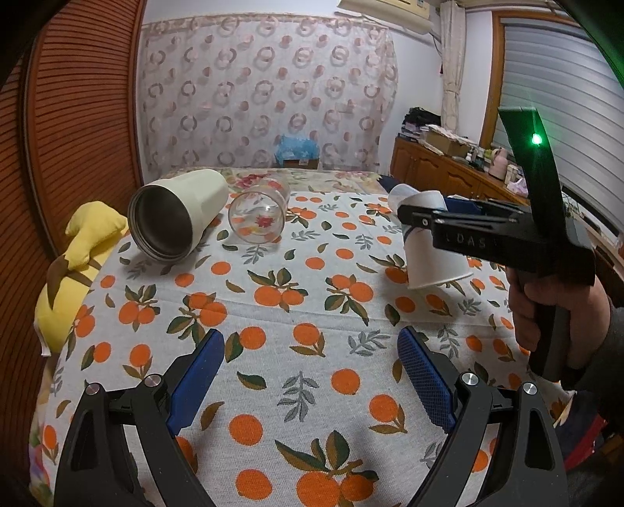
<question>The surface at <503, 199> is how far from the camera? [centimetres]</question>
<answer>106.7</answer>
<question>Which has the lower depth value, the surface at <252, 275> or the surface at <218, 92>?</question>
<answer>surface at <252, 275></answer>
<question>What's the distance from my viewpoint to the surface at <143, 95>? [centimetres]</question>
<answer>129.1</answer>
